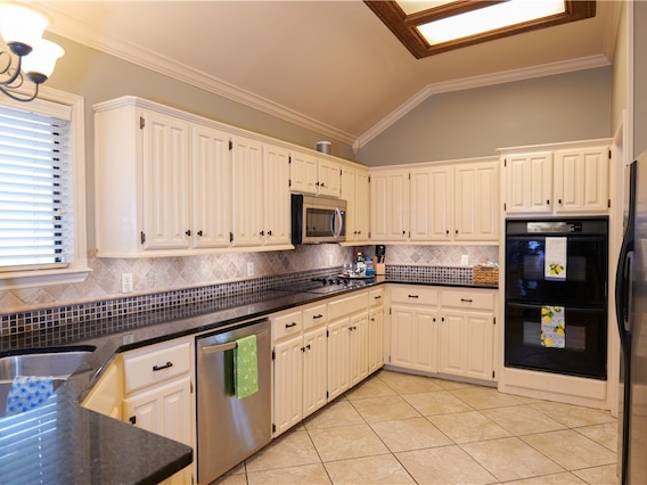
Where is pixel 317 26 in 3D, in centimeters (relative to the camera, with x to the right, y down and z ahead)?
(-5, -164, 320)

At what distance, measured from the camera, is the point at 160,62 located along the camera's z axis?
2844mm

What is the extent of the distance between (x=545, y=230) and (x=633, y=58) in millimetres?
1665

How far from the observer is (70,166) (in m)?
2.43

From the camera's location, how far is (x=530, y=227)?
3868 millimetres

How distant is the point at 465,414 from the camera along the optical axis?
353cm

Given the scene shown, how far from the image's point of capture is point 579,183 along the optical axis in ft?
12.2

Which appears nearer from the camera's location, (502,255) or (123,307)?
(123,307)

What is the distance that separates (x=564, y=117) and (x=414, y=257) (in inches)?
83.1

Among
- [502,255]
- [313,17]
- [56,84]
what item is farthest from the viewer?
[502,255]

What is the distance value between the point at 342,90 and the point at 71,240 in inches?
111

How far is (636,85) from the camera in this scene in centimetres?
246

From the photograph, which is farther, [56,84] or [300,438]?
[300,438]

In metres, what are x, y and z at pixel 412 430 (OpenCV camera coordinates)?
(0.68, 1.44, 3.24)

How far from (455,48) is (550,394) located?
3.27 meters

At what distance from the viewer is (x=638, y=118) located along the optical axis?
2.45 meters

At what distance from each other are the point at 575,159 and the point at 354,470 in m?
3.16

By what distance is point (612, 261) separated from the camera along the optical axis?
3.56m

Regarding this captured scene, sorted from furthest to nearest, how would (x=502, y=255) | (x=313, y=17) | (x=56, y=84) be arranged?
(x=502, y=255) > (x=313, y=17) > (x=56, y=84)

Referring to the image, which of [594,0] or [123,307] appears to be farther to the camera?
[594,0]

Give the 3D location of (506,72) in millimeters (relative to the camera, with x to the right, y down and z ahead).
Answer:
(1904, -1773, 4409)

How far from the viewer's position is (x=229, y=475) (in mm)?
2630

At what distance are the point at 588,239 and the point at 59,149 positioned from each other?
403 cm
